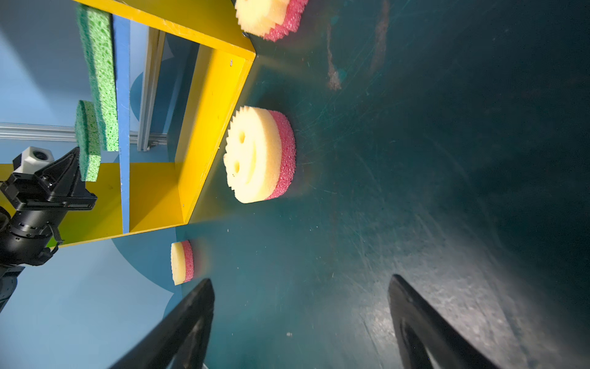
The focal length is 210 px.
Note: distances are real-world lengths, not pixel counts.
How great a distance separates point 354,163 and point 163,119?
32.52 inches

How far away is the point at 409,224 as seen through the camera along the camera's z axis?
13.6 centimetres

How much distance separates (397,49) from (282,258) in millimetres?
222

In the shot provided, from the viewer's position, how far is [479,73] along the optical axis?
10.8 centimetres

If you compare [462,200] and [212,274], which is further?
[212,274]

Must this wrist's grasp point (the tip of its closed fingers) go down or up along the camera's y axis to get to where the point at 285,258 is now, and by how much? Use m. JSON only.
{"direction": "down", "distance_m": 0.048}

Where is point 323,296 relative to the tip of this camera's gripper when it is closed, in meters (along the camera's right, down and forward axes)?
(0.026, 0.063, 0.102)

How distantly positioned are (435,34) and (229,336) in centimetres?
48.9

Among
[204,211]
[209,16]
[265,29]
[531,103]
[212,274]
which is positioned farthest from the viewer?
[204,211]

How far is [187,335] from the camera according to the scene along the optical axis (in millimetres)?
75

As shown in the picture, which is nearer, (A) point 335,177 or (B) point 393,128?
(B) point 393,128

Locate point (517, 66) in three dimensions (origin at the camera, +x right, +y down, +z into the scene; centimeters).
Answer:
(10.4, -4.5, 9.8)

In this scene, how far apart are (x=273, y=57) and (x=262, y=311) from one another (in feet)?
1.021

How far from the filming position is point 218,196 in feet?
1.337

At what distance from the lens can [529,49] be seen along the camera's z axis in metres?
0.094

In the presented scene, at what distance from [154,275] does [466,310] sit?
881mm

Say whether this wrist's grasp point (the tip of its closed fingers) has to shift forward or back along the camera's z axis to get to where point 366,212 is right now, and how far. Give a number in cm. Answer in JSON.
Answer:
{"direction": "forward", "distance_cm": 6.6}

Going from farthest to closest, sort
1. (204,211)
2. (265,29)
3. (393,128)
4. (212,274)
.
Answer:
1. (204,211)
2. (212,274)
3. (265,29)
4. (393,128)

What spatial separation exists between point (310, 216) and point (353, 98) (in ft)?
0.361

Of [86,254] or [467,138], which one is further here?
[86,254]

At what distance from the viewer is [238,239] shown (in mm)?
337

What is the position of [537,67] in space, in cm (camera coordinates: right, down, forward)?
(10.8, -4.2, 9.2)

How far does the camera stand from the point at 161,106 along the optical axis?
71.3 cm

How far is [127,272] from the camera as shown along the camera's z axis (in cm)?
68.0

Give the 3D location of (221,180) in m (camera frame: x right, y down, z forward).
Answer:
(-0.143, 0.022, 0.391)

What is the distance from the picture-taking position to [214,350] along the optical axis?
447 millimetres

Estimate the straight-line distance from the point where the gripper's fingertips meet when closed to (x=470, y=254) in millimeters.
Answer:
97
